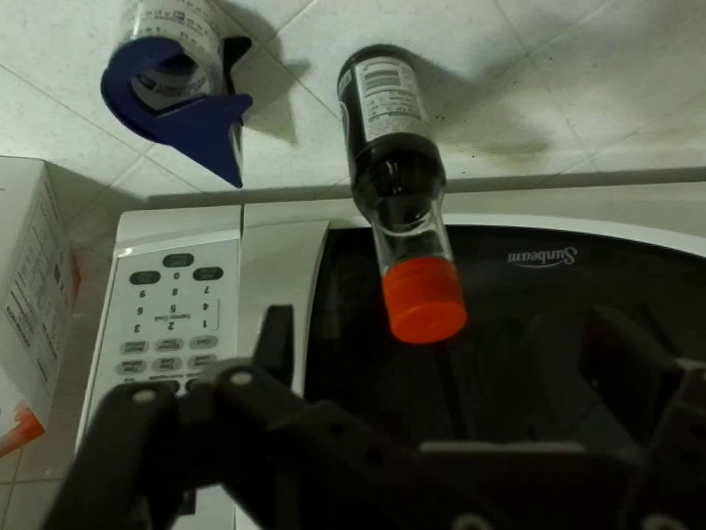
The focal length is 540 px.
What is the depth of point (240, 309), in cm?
30.4
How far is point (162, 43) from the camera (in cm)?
24.1
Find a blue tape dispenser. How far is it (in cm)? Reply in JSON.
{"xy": [172, 98], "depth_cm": 28.4}
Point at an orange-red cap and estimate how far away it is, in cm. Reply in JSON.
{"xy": [423, 300], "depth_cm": 21.3}
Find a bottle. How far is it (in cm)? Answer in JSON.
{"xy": [398, 171], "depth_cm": 25.3}
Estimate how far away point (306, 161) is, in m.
0.376
